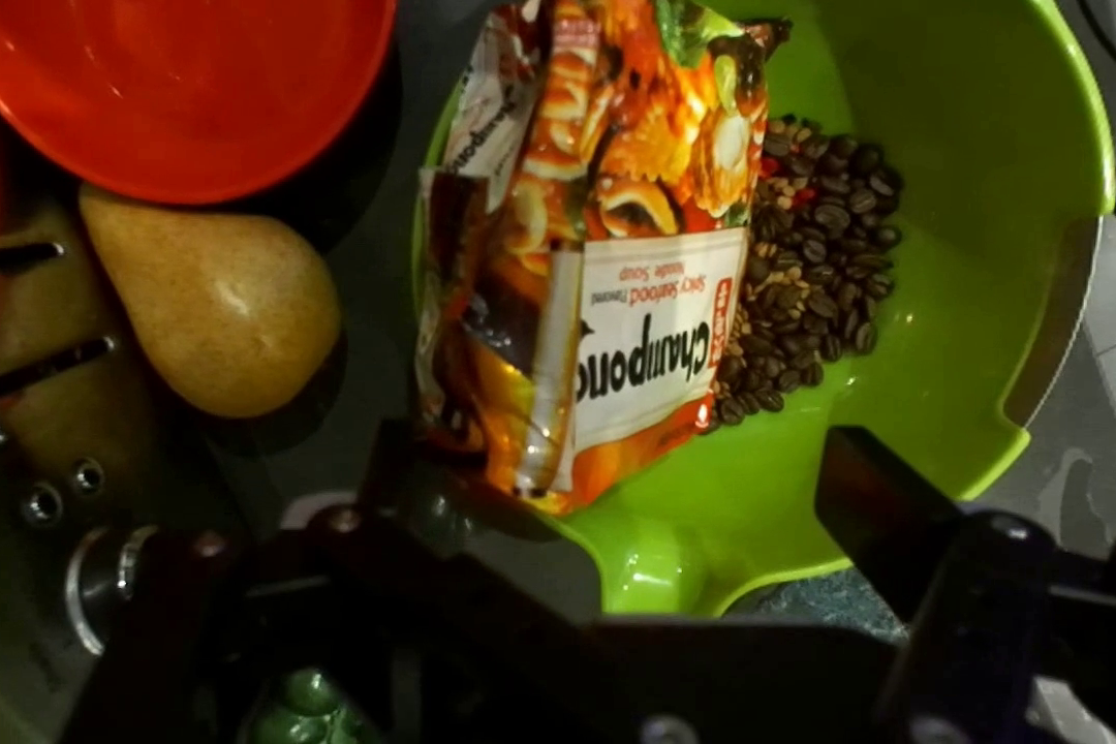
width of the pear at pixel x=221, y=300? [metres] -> The breadth of the pear at pixel x=221, y=300 is about 0.074 metres.
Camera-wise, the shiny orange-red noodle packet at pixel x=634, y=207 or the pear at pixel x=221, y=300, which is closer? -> Of the shiny orange-red noodle packet at pixel x=634, y=207 and the pear at pixel x=221, y=300, nearest the camera position is the shiny orange-red noodle packet.
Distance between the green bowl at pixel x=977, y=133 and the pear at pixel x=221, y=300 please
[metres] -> The estimated distance from the pear at pixel x=221, y=300 to the green bowl at pixel x=977, y=133 is 0.241 metres.
